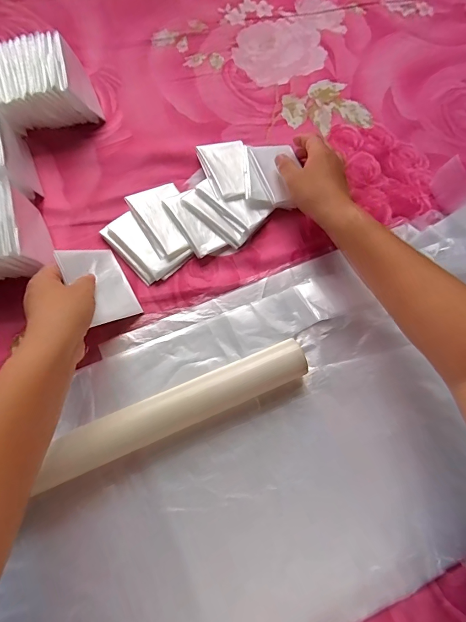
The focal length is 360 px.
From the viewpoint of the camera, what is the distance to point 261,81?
0.503 meters

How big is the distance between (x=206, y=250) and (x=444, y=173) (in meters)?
0.309

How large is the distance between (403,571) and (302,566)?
0.302 feet

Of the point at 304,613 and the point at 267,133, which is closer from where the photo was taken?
the point at 304,613

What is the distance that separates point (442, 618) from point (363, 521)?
0.102 m

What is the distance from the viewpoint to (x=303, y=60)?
518mm

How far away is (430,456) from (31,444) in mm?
360

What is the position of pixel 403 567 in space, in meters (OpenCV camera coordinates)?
(0.156, 0.236, 0.331)

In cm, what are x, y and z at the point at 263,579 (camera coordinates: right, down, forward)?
(2.8, 24.4, 32.7)

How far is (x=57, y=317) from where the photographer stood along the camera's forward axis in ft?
0.943

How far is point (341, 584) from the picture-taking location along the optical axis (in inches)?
12.83

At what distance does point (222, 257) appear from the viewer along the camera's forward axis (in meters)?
0.417

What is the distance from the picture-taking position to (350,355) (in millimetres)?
385

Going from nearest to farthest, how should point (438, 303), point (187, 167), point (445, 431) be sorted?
point (438, 303), point (445, 431), point (187, 167)

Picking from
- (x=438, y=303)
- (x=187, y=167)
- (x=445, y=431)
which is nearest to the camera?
(x=438, y=303)

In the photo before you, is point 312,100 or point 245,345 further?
point 312,100

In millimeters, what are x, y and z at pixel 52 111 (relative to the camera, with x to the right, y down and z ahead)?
(-214, -237, 428)

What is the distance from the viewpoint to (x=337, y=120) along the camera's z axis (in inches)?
19.33

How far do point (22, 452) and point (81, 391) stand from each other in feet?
0.416

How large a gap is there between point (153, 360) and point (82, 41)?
17.86 inches

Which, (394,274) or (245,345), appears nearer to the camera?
(394,274)

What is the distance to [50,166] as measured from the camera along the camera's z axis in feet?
1.434

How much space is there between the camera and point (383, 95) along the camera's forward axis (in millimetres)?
508
